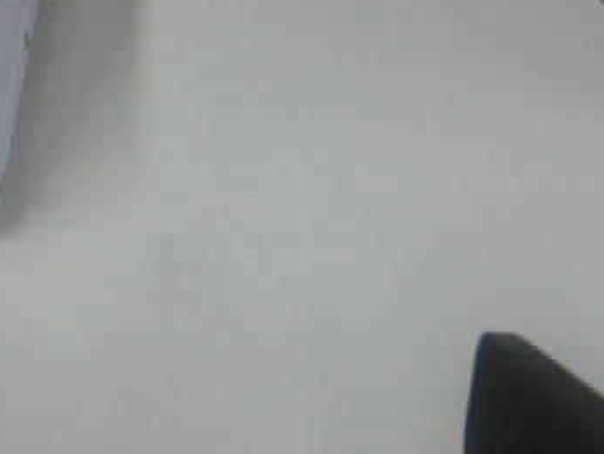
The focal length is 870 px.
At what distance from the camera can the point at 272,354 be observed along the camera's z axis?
42.9cm

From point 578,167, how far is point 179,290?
23.8cm

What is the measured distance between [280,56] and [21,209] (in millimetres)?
202

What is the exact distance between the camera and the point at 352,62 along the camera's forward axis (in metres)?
0.579

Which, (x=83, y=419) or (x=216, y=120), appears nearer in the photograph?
(x=83, y=419)

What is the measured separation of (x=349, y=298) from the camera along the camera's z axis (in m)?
0.453

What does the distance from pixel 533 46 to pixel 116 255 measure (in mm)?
310

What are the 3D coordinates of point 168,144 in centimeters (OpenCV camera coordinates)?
(-8.1, -5.0, 52.7)

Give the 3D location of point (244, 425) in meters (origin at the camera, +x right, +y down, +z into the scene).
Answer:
(-0.027, 0.089, 0.405)

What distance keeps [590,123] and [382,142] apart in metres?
0.124

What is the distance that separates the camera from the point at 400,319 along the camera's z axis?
0.444 metres

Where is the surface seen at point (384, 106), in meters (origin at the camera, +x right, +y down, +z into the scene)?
(0.051, -0.076, 0.550)

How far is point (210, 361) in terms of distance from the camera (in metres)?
0.427

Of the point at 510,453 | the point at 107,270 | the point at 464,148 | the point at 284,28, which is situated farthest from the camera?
the point at 284,28

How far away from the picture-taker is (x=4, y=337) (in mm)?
434

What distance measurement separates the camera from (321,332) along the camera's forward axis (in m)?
0.439

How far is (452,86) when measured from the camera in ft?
1.847

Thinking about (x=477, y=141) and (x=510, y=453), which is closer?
(x=510, y=453)

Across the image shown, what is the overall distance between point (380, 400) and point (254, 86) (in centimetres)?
23.4

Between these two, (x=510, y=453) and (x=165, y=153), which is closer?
(x=510, y=453)

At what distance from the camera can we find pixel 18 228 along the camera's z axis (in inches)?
18.94

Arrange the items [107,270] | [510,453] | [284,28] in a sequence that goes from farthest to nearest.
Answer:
[284,28] → [107,270] → [510,453]

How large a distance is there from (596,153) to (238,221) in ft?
0.690
